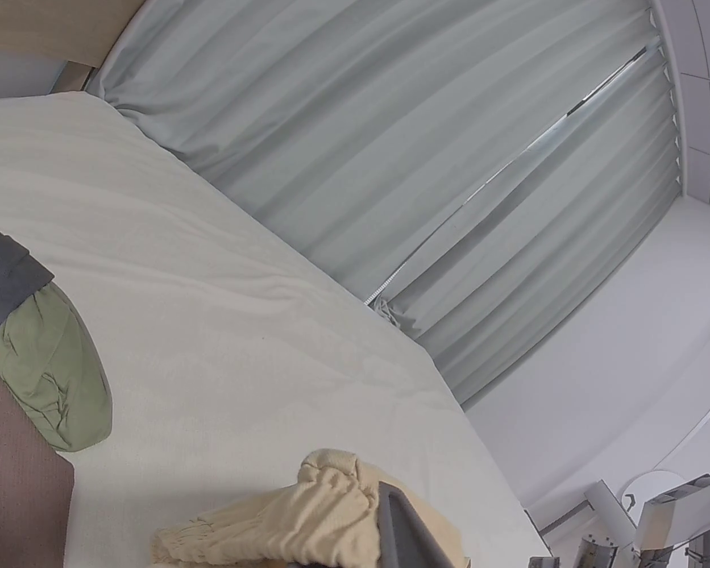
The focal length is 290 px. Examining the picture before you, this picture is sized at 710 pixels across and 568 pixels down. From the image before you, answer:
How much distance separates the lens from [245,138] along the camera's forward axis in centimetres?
97.5

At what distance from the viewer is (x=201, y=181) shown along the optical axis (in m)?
0.925

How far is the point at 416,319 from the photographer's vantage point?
1559mm

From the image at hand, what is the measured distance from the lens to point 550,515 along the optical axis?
1.545m

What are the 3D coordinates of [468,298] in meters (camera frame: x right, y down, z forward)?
(0.648, 0.073, 1.630)

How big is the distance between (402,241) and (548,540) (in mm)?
2480

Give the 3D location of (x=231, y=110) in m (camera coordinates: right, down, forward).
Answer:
(-0.408, -0.592, 0.896)

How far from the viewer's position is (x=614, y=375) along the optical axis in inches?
61.14

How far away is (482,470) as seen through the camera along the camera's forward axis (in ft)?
2.686

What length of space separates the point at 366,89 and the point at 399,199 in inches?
17.63

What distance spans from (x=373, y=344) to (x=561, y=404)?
1.676 meters

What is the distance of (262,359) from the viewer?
17.89 inches

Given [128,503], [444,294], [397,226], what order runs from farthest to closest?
[444,294]
[397,226]
[128,503]

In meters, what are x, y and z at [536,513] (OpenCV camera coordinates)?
(1.426, 1.720, 1.609)

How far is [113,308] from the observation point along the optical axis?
29.2 centimetres

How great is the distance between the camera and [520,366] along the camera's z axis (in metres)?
1.974

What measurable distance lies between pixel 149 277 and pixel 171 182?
1.551ft

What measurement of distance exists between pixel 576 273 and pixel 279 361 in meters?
2.011

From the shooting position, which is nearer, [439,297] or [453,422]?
[453,422]

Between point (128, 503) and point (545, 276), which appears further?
point (545, 276)

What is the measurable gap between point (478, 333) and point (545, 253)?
2.076 ft

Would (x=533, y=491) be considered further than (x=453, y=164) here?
Yes

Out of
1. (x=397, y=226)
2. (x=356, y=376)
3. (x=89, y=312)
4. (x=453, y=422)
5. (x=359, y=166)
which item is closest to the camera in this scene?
(x=89, y=312)
